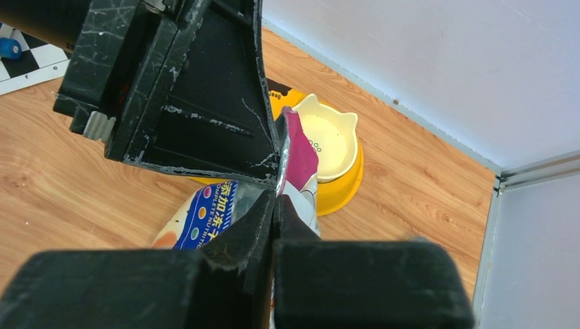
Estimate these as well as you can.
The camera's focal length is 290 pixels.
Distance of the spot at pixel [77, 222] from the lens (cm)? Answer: 37.6 centimeters.
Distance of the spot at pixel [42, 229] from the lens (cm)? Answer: 36.3 centimeters.
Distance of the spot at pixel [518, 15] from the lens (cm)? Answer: 38.8 centimeters.
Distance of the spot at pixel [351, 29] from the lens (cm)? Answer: 51.7 centimeters.
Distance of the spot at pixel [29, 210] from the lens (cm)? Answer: 36.6 centimeters.
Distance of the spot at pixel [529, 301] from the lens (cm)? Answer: 48.2 centimeters.
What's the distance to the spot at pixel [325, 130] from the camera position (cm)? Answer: 48.5 centimeters.
